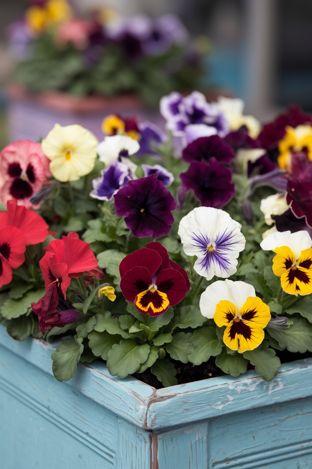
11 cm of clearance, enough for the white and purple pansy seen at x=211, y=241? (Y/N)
Y

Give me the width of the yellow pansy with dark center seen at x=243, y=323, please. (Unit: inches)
Around 2.0 in, I'd say.

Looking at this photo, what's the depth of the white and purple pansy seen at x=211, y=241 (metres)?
0.747 m, roughly.

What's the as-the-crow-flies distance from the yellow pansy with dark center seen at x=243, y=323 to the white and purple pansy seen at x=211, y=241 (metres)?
approx 0.078 m

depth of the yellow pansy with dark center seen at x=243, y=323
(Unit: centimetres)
I'd say 73.9 cm.

